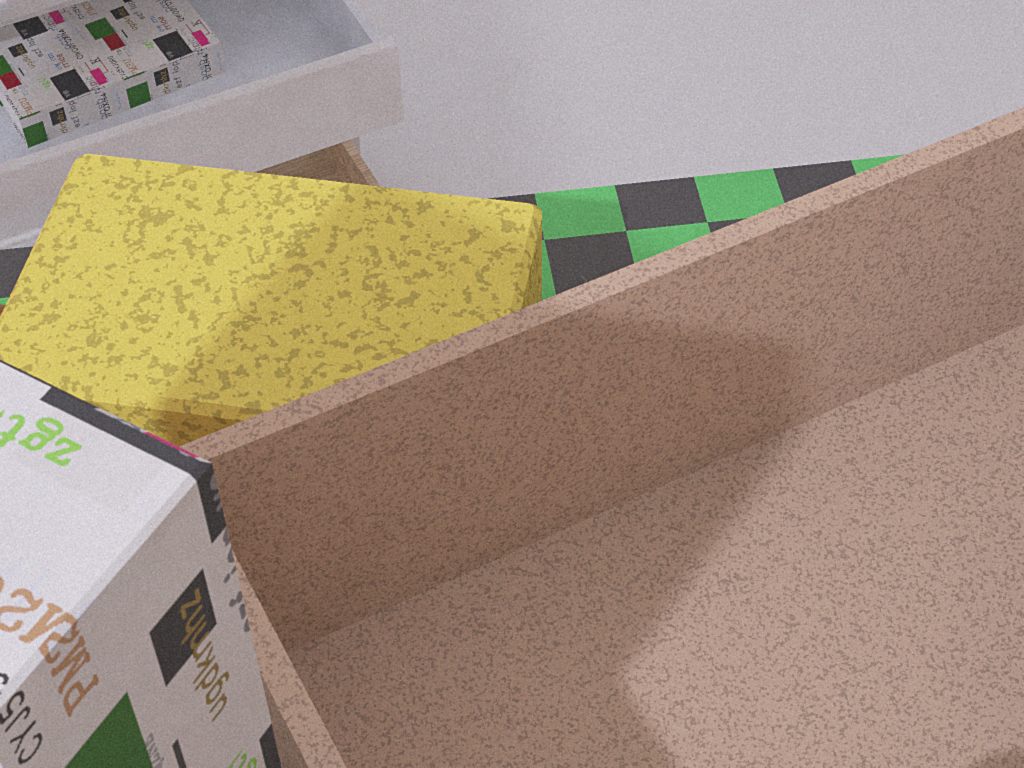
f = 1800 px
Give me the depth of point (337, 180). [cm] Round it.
167
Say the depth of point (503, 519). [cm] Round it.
39
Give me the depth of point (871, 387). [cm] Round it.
43
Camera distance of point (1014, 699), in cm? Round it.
37
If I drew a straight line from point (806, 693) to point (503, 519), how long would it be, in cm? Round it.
7
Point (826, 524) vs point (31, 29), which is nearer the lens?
point (826, 524)
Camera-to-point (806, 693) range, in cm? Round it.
37
